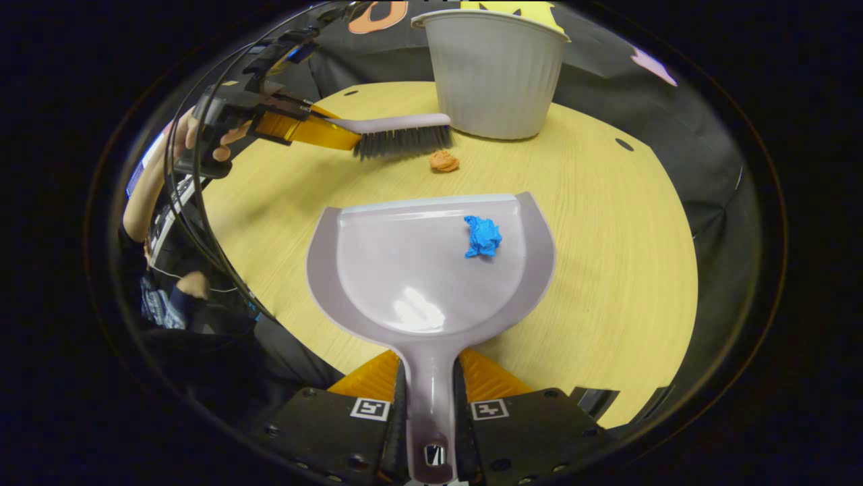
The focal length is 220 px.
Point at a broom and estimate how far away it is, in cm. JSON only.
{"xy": [398, 133], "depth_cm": 19.8}
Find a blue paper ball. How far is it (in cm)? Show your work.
Position in the image: (483, 236)
Edge pixels: (468, 237), (501, 237)
Size in pixels = 501 − 468 = 33 px
Real size ≈ 2.2 cm
Depth = focal length × real size ÷ size in pixels = 220 × 2.2 ÷ 33 = 14.7 cm
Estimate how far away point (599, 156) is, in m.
0.204
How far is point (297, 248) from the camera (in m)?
0.186
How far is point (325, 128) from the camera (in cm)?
14.2
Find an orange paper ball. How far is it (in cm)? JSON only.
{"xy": [443, 161], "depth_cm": 18.9}
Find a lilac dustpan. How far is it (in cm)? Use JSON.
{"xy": [418, 283], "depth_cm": 15.6}
